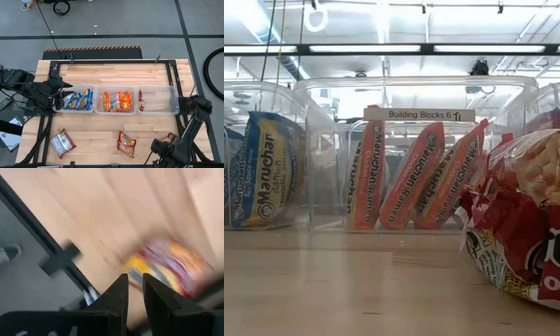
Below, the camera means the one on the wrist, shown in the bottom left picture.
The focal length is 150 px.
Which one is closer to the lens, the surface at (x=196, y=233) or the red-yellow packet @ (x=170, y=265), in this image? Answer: the red-yellow packet @ (x=170, y=265)
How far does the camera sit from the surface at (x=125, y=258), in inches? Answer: 9.0in
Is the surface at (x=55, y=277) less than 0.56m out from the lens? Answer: yes
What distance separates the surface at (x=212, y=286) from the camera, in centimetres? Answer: 24.7cm
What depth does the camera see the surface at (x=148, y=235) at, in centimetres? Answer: 21.8cm
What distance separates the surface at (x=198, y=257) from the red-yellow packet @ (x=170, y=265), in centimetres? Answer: 4.6cm
